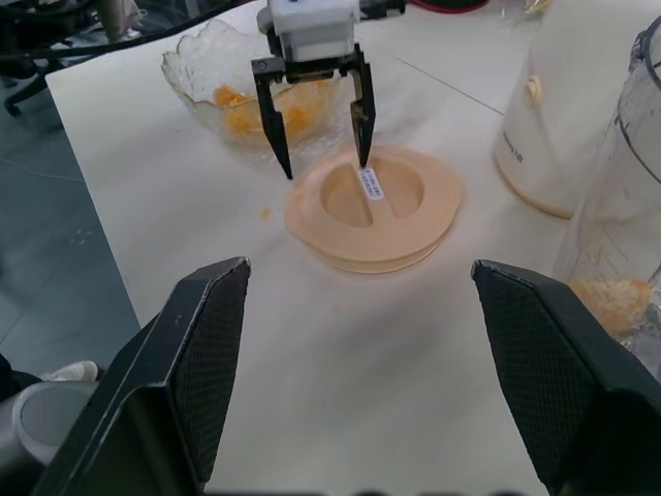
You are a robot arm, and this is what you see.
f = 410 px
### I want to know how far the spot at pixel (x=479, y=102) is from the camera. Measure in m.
roughly 0.419 m

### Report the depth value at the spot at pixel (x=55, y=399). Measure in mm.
roughly 340 mm

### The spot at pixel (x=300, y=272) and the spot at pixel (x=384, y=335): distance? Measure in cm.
roughly 8.0 cm

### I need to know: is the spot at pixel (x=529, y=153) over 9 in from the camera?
yes

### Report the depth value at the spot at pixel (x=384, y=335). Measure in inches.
roughly 10.4 in

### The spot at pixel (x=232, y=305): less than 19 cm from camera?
yes

